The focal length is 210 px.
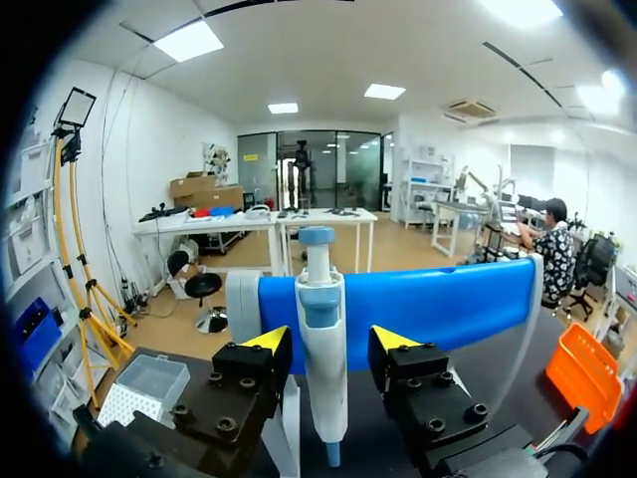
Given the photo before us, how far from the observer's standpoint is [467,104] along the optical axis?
237.8 cm

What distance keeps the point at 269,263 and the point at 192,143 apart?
100.71 inches

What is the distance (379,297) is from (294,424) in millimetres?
258

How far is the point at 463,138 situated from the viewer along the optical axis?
381.9 centimetres

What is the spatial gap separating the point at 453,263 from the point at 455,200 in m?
2.377

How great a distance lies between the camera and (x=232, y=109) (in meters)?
3.319

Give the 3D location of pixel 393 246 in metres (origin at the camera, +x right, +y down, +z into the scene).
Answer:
(1.004, -0.047, 3.195)

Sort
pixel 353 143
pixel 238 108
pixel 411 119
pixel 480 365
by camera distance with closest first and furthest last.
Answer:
pixel 480 365 → pixel 238 108 → pixel 411 119 → pixel 353 143

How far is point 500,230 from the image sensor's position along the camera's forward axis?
55.27 inches

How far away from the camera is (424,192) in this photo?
4.185 metres

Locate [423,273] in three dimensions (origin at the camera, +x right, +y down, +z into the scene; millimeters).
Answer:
(65, 16, 135)

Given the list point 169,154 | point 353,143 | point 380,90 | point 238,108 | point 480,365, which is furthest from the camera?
point 353,143

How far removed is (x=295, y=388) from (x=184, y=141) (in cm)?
376.0

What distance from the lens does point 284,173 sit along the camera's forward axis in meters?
5.335

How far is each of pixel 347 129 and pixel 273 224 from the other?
4639 mm

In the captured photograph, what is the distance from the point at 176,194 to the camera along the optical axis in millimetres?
2311

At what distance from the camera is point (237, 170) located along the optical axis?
5122 millimetres

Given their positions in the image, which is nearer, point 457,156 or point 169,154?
point 169,154

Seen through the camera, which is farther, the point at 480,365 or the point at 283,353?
the point at 480,365

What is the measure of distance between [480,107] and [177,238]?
525.1 cm

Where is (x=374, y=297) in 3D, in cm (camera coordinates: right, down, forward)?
(2.8, 3.0, 12.7)

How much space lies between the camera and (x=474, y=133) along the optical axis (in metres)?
3.746

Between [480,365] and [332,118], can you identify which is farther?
[332,118]
